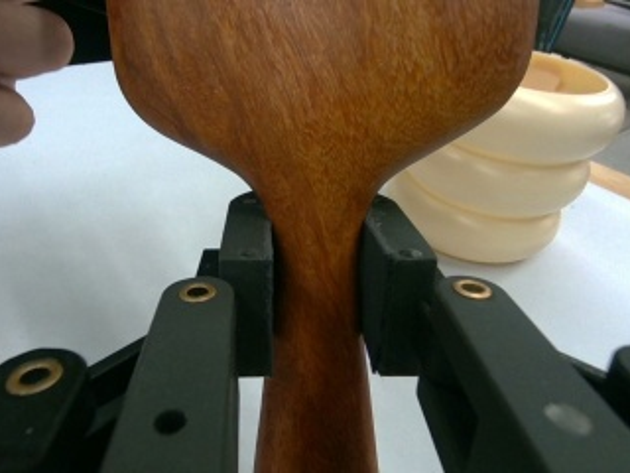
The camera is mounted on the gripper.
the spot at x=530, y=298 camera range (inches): 9.5
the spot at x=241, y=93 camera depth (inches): 3.4
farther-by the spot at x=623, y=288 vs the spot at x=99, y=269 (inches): 1.9
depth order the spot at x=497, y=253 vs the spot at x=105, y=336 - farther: spot at x=497, y=253
